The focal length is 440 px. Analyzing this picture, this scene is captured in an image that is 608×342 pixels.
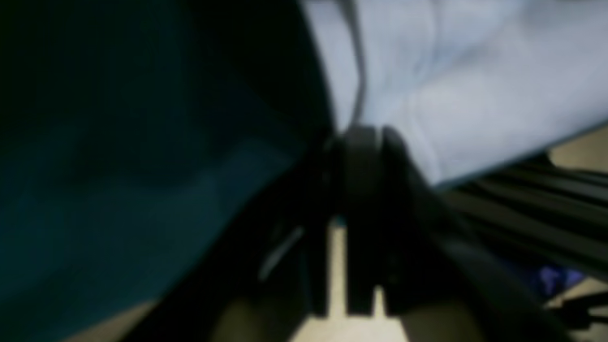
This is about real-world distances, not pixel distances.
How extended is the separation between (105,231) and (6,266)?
0.022 meters

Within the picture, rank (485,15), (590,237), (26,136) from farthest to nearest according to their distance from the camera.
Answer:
1. (590,237)
2. (485,15)
3. (26,136)

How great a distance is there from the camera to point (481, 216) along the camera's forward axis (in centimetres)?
38.0

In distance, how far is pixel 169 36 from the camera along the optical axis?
0.374 ft

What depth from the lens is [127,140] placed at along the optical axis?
115mm

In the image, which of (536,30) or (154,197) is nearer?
(154,197)

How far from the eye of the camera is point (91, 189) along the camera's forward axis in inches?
4.51

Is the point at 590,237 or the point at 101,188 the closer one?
the point at 101,188

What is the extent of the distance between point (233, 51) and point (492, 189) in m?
0.310

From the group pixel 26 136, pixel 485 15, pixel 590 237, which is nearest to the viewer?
pixel 26 136

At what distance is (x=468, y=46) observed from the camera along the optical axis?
0.157 m

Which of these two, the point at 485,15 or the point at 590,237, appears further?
the point at 590,237

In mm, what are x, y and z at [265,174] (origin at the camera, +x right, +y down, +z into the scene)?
(-11, 1, 133)

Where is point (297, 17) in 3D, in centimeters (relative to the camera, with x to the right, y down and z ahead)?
(-0.1, -4.2, 12.7)

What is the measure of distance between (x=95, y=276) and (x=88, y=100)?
4.5 cm

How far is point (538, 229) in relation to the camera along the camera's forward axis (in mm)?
337

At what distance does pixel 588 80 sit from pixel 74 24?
0.196 m

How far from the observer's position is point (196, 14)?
0.380 feet

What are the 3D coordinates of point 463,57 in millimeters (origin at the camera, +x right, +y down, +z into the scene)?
(58, -41, 158)

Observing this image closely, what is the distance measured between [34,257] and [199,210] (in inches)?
1.55

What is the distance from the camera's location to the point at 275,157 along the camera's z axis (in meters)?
0.133

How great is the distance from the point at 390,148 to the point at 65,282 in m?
0.088

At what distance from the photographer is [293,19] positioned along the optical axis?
0.126m
